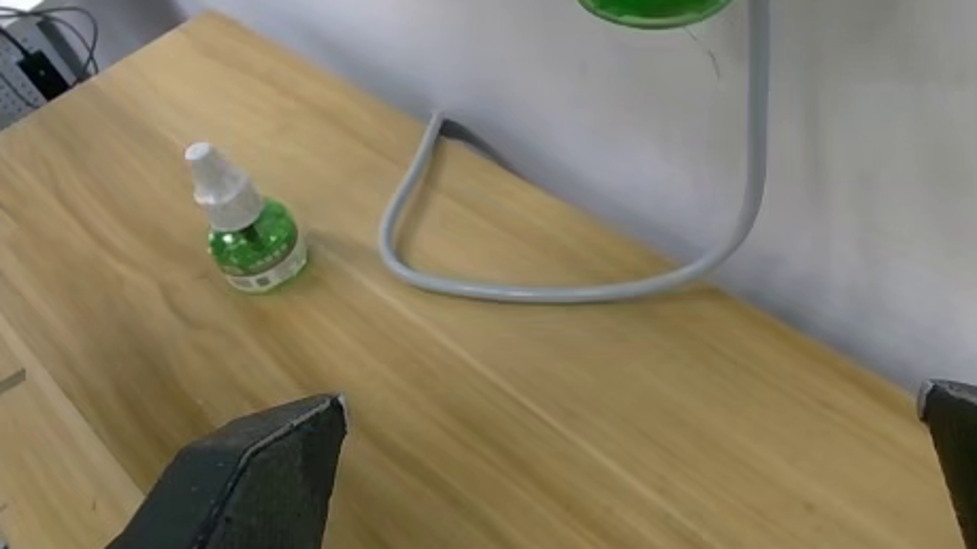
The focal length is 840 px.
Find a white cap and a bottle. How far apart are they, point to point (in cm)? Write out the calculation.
White cap: at (222, 190), depth: about 40.5 cm
Bottle: at (256, 243), depth: about 42.4 cm
Difference in the image plane: about 2.6 cm
Depth difference = 42.4 - 40.5 = 1.9 cm
Distance = sqrt(difference in the image plane^2 + depth difference^2) = sqrt(2.6^2 + 1.9^2) = 3.2 cm
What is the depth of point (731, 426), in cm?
33.5
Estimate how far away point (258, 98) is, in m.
0.56
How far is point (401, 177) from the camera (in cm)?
46.9
